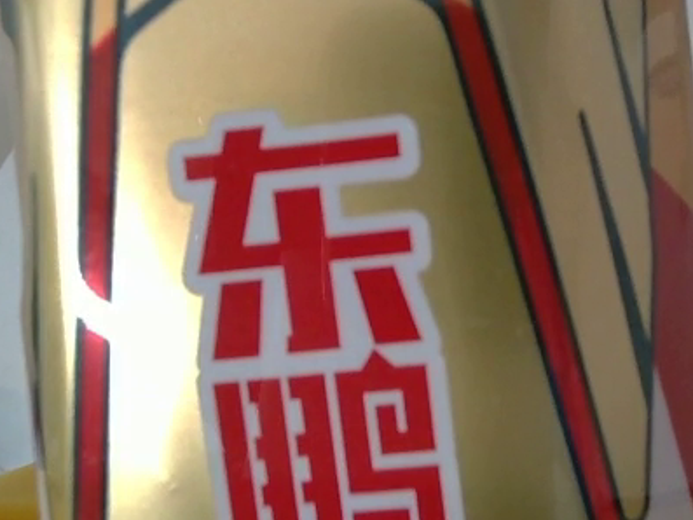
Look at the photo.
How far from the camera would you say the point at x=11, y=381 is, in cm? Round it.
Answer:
47
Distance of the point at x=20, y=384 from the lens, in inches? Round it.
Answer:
18
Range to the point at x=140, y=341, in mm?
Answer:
54
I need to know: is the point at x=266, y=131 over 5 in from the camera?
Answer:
No.
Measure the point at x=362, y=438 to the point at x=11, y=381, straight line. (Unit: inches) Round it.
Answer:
19
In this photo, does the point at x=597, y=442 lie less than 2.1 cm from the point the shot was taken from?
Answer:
No.
